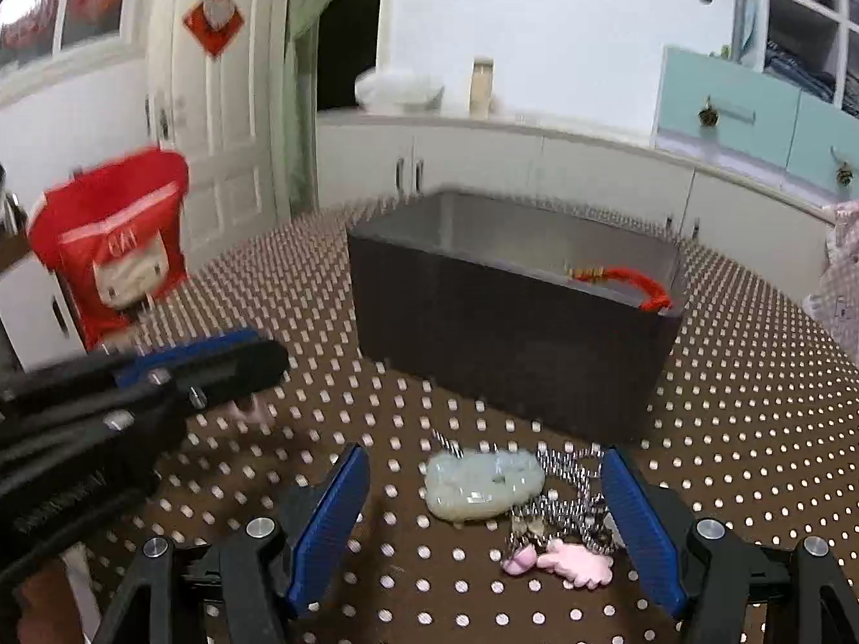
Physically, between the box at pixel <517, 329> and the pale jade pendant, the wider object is the box.
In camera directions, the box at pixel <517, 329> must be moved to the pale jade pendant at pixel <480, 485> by 1.3 centimeters left, 5.4 centimeters down and 1.7 centimeters back.
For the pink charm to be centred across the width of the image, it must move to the left.
